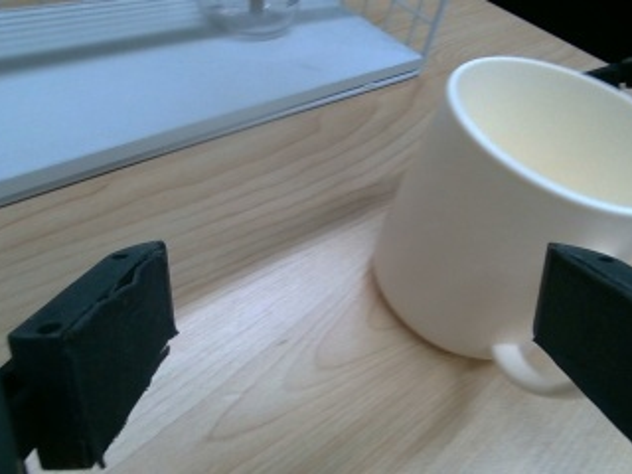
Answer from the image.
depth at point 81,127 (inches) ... 8
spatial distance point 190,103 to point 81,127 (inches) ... 2
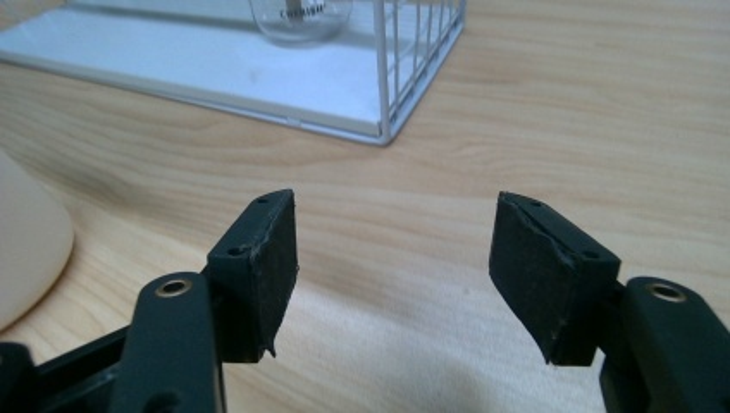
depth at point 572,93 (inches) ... 9
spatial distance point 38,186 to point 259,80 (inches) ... 5
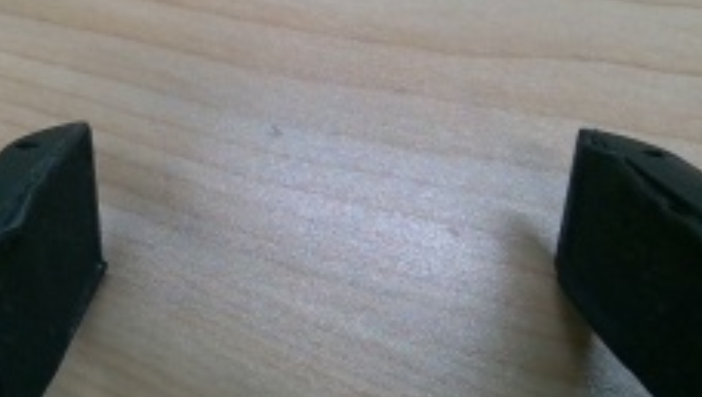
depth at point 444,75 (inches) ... 5
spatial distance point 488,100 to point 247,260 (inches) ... 2
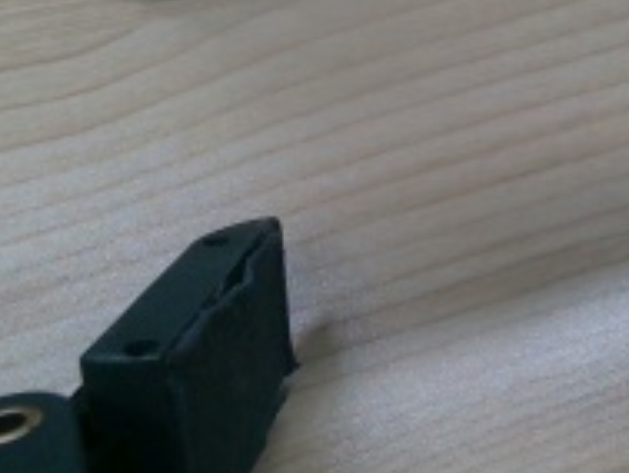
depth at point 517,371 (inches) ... 4
